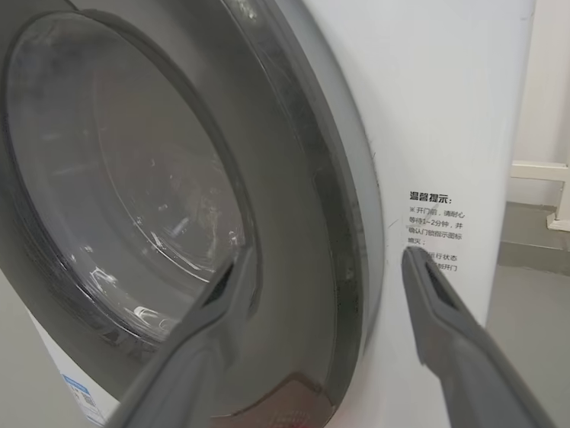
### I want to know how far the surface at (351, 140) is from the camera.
19.6cm

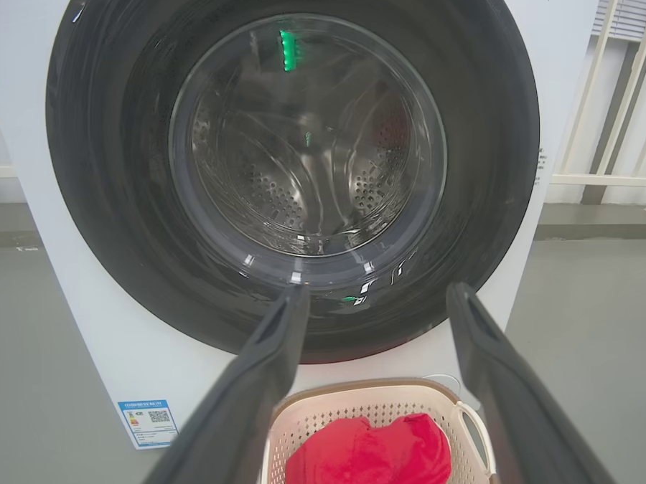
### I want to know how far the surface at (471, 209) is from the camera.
40.8cm

